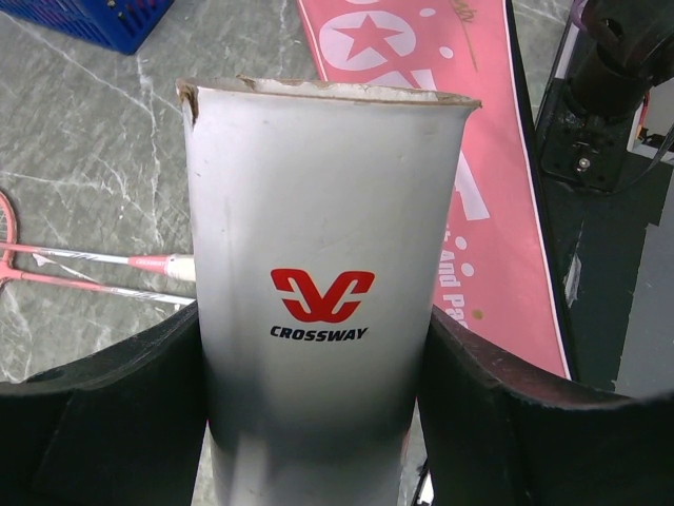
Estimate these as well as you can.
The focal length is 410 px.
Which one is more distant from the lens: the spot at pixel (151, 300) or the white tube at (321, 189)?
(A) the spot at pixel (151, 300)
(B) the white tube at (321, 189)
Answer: (A) the spot at pixel (151, 300)
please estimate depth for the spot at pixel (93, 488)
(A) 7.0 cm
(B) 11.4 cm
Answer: (A) 7.0 cm
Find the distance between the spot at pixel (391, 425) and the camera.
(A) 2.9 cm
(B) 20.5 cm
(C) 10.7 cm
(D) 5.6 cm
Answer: (C) 10.7 cm
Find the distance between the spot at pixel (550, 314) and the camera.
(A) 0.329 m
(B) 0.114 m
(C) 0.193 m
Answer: (A) 0.329 m
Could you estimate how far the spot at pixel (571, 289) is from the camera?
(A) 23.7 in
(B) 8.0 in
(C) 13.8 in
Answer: (C) 13.8 in
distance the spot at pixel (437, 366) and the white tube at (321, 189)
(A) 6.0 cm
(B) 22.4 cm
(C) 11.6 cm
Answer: (A) 6.0 cm
